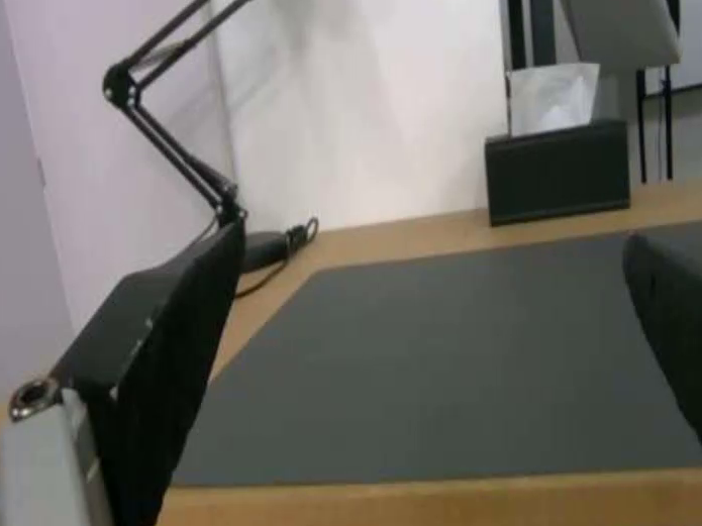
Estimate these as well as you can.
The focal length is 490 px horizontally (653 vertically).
(1) In this picture, how far from the camera is point <306, 80>, in centimeters? Round it.
Solution: 91 cm or so.
(2) At what distance from the camera does point <336, 234> appear, in centimeters? Round it.
Solution: Point <336, 234> sits about 88 cm away.
(3) Please report the distance between the lens and point <598, 435>. Report lengths in centimeters. Round it.
Solution: Somewhere near 27 cm.
(4) need distance point <363, 500> to point <147, 75>
Report lengths in centimeters. Round it.
Solution: Somewhere around 68 cm.
(5) Could you check which is nearer to the camera, point <117, 214> or point <147, 75>?
Solution: Point <147, 75> is nearer the lens.
